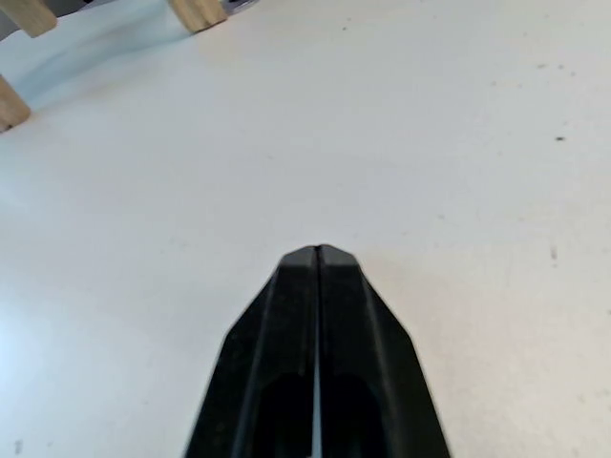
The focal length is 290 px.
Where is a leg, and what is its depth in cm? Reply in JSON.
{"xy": [198, 14], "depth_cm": 26.1}
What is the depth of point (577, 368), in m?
0.07
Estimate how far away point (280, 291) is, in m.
0.07
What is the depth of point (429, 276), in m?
0.09
